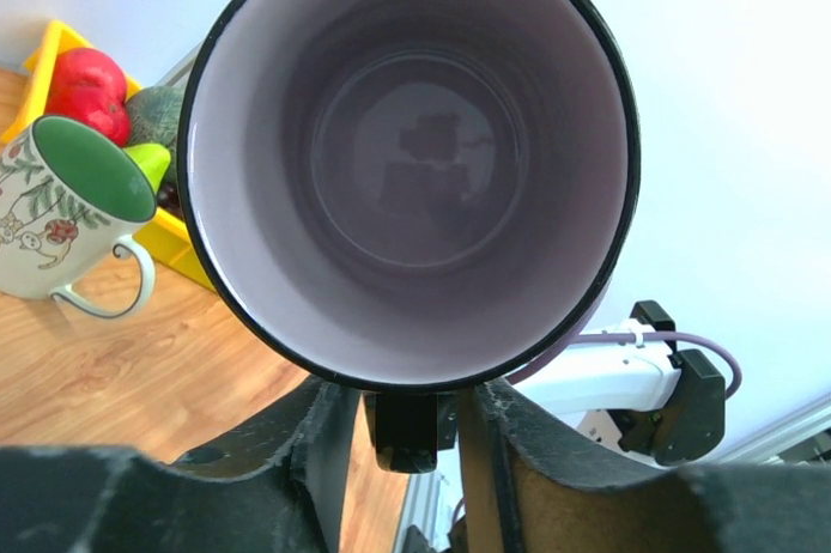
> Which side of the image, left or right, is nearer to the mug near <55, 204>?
left
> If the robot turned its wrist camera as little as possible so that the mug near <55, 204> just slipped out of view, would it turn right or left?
right
